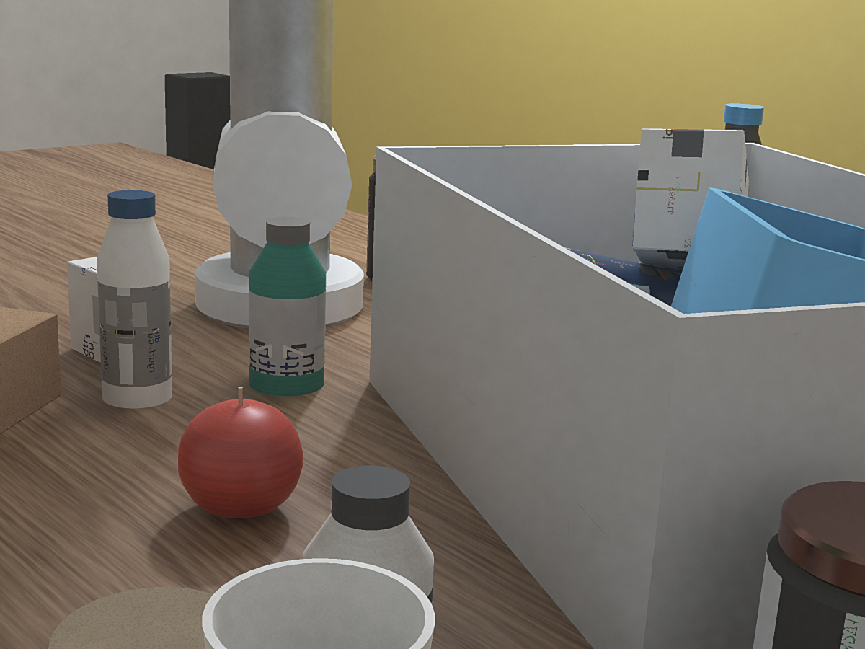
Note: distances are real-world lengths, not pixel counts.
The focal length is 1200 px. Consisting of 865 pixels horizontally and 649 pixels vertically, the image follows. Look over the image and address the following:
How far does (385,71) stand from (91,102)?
2.12 meters

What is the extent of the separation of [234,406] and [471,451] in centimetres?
13.6

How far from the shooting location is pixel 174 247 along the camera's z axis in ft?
4.00

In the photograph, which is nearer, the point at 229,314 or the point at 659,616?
the point at 659,616

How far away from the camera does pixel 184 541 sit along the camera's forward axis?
0.63 m

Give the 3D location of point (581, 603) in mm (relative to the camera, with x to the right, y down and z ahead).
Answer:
(69, 129, 558)

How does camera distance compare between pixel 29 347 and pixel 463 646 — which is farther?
pixel 29 347

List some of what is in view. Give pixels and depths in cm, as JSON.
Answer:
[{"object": "bottle", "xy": [287, 312], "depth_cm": 81.7}]

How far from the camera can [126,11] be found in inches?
141.69

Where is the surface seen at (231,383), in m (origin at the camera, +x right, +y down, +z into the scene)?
(-0.143, 0.042, 0.854)

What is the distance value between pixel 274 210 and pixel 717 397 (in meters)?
0.54

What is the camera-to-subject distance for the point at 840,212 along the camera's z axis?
0.82m

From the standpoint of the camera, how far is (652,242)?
28.61 inches

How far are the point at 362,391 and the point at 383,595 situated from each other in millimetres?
450

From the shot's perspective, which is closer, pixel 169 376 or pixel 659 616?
pixel 659 616

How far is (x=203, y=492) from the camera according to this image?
0.63 m

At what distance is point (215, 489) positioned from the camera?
626 mm

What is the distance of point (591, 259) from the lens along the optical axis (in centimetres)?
74.3
